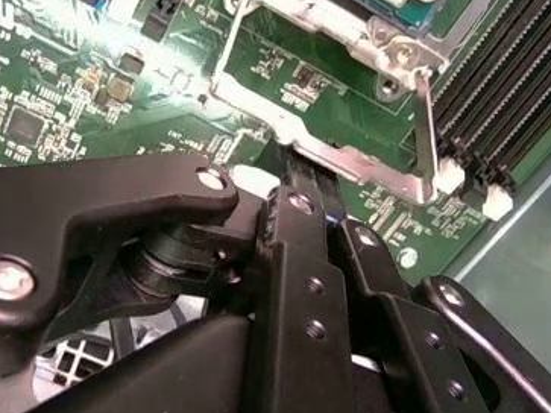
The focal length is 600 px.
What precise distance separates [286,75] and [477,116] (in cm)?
6.5

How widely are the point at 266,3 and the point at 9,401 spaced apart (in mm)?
143

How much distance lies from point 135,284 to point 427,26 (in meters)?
0.125

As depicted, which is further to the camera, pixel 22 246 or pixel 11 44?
pixel 11 44

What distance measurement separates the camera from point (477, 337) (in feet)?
0.366

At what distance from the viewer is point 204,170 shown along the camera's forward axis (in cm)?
11.5

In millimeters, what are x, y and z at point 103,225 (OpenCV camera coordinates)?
(-26, 3, 89)

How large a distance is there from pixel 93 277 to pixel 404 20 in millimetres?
128

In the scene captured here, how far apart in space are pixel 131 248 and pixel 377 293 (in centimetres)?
4.4

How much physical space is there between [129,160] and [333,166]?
6.5 centimetres

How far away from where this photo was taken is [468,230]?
228 mm

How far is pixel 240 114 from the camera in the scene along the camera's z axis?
0.666 ft

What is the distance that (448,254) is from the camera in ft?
0.766

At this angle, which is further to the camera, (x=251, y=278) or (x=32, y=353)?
(x=251, y=278)

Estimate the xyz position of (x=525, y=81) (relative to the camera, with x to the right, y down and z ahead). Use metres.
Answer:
(0.081, -0.040, 0.195)

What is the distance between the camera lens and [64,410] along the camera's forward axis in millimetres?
61

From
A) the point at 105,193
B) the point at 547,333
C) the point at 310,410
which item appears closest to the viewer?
the point at 310,410

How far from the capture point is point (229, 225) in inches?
4.54

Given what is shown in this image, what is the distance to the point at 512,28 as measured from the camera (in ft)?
0.613

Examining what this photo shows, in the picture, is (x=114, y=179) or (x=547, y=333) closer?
(x=114, y=179)

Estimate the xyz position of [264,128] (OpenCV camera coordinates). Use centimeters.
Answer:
(-0.4, -2.7, 20.5)

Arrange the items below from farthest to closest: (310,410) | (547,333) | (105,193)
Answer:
1. (547,333)
2. (105,193)
3. (310,410)

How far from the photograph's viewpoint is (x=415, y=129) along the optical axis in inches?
7.98
